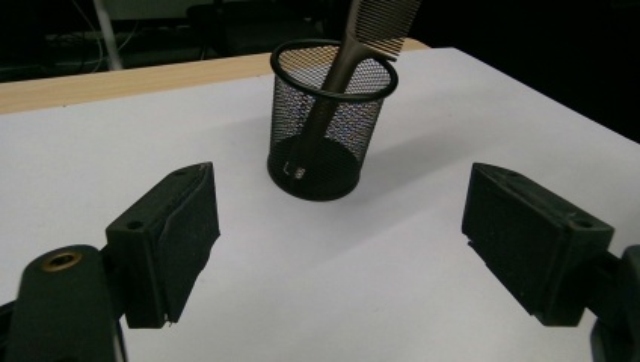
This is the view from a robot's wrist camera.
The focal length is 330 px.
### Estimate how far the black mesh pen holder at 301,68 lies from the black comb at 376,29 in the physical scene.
6.4 cm.

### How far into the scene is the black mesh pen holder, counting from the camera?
25.7 cm.

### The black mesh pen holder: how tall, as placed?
9.8 cm.

